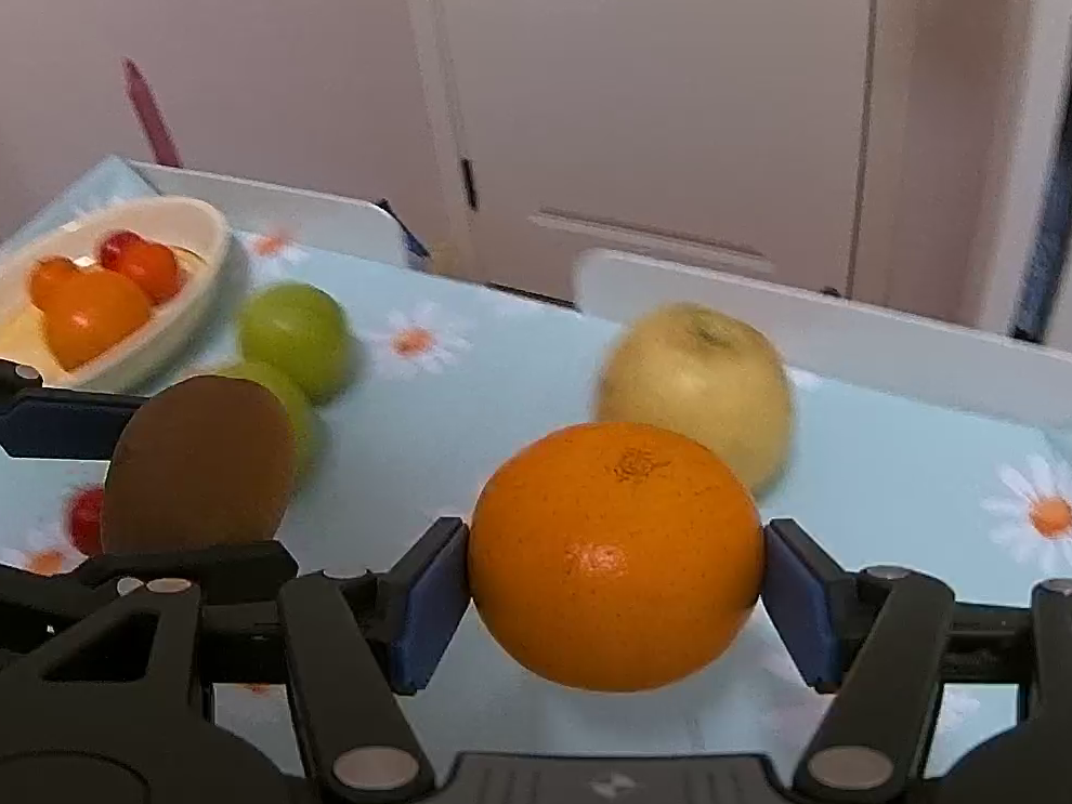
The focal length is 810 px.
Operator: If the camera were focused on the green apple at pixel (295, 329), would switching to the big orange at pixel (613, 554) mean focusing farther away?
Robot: No.
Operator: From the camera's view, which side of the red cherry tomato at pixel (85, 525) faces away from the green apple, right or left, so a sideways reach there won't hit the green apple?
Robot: Left.
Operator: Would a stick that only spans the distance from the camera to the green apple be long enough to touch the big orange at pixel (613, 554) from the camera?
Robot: Yes.
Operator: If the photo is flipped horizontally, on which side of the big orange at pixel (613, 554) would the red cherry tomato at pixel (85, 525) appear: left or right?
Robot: Right.
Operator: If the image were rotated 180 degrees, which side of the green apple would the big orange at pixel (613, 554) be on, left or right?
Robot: Left.
